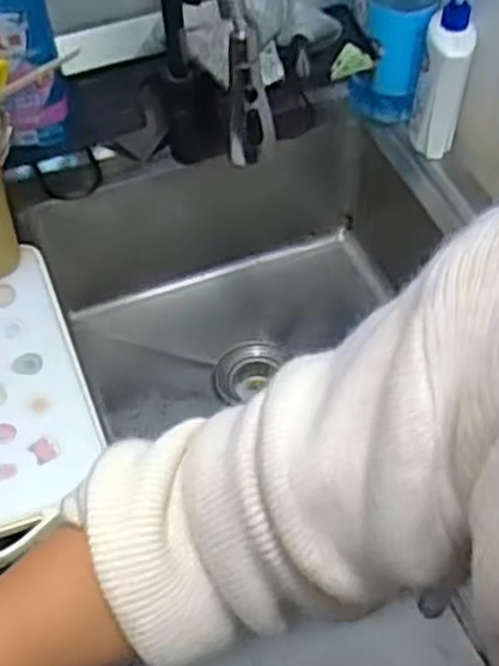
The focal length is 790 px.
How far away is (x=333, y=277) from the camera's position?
3.965ft

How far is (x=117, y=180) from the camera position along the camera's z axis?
1.068m

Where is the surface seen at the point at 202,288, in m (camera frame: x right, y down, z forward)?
(-0.069, -0.062, 1.182)

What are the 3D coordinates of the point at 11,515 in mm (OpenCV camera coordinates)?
(-216, 165, 696)

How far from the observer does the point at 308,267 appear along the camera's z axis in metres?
1.211

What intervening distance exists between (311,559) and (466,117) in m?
0.798

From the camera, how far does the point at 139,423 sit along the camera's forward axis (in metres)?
1.050

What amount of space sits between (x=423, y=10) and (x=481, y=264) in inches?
31.64

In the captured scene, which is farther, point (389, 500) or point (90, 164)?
point (90, 164)

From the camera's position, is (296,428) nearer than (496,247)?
No

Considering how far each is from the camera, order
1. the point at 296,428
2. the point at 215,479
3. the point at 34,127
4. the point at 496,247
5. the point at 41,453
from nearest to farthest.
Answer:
the point at 496,247, the point at 296,428, the point at 215,479, the point at 41,453, the point at 34,127

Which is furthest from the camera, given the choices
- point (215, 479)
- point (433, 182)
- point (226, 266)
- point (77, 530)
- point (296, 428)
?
point (226, 266)

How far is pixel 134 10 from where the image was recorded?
3.509ft

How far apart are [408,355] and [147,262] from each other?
91.2 cm

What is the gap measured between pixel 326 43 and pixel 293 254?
0.979 ft

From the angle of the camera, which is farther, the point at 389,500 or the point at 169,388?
the point at 169,388

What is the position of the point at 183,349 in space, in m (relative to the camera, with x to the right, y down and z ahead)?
(-0.093, 0.025, 1.121)

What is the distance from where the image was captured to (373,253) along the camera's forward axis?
1244mm

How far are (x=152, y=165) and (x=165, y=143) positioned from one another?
3.7 centimetres

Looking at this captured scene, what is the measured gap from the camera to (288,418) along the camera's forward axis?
0.327 metres

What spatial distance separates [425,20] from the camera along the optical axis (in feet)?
3.268

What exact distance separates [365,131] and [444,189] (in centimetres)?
12.6

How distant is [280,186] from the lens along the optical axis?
1.124 m
